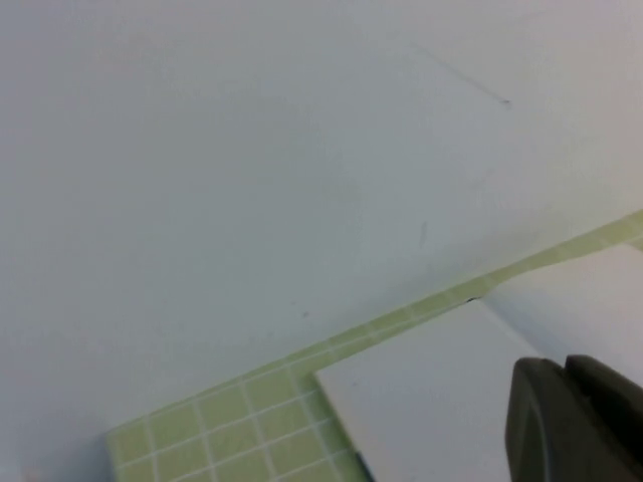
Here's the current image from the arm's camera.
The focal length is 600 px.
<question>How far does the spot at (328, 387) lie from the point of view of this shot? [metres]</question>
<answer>0.606 m</answer>
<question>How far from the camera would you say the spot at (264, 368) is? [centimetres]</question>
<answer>66.6 cm</answer>
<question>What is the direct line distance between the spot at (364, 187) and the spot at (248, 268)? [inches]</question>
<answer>5.4 in</answer>
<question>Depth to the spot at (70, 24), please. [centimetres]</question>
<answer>41.1 cm</answer>
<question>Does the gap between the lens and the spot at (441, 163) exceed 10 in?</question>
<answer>yes</answer>
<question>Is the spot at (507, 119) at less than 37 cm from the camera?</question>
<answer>no</answer>
